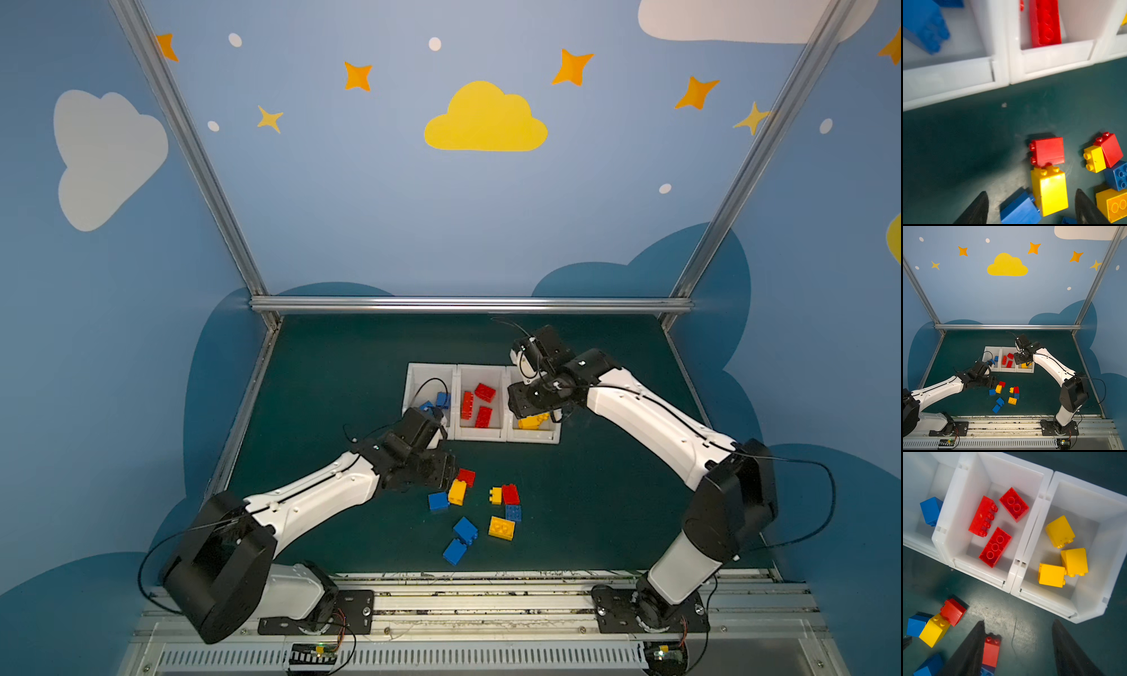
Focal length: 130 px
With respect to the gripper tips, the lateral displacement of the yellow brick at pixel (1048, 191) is 0.020 m right.
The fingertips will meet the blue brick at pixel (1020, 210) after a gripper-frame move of 0.011 m left, 0.064 m down and 0.023 m forward.
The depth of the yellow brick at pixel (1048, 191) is 0.139 m.
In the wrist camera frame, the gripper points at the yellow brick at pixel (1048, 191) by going down.
